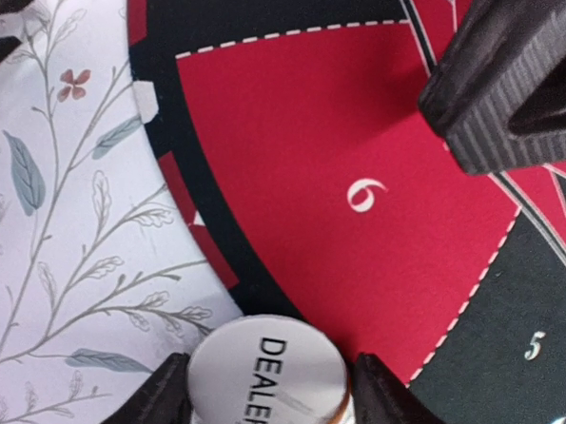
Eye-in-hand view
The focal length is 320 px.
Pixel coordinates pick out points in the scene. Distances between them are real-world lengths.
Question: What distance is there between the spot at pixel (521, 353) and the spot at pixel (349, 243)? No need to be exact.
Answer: About 104 mm.

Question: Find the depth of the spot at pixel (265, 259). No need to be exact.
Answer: I'd say 97 mm.

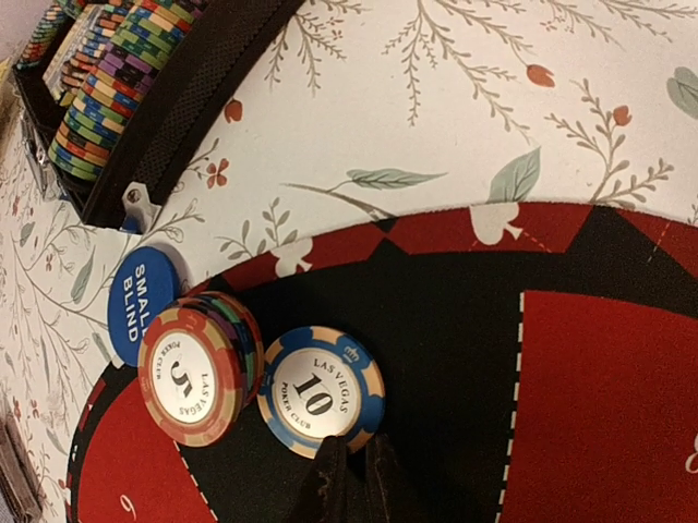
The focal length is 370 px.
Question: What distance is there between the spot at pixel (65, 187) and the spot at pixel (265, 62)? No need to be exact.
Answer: About 95 mm.

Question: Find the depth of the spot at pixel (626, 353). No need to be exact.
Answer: I'd say 75 mm.

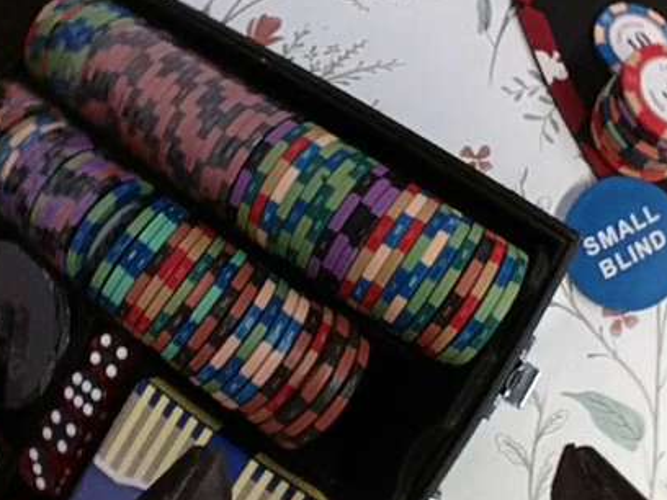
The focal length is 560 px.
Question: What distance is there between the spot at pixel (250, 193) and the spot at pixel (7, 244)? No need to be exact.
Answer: About 104 mm.

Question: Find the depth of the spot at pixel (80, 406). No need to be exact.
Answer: I'd say 165 mm.

